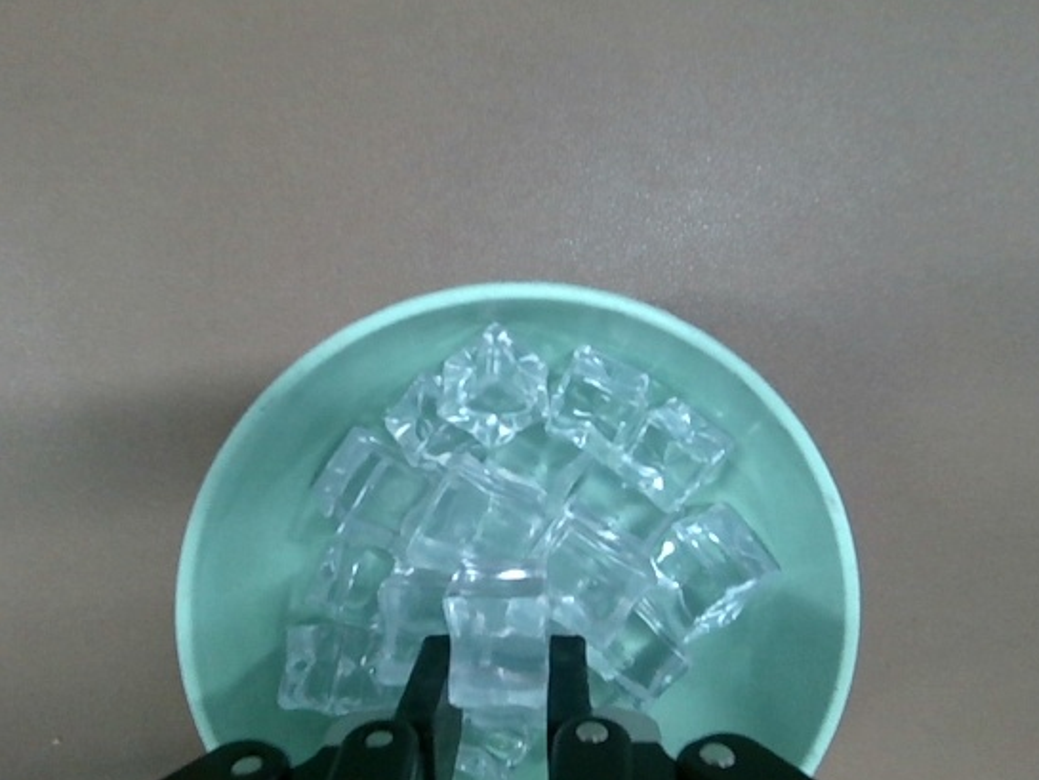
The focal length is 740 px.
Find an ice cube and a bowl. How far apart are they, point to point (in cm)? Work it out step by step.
Ice cube: at (599, 397), depth ≈ 16.3 cm
Bowl: at (769, 677), depth ≈ 16.2 cm
Offset across the image ≈ 7.2 cm
Depth offset = 16.3 - 16.2 = 0.1 cm
Straight-line distance = sqrt(offset across the image^2 + depth offset^2) = sqrt(7.2^2 + 0.1^2) = 7.2 cm
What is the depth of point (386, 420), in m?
0.167
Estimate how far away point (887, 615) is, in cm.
20.4
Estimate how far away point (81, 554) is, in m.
0.196
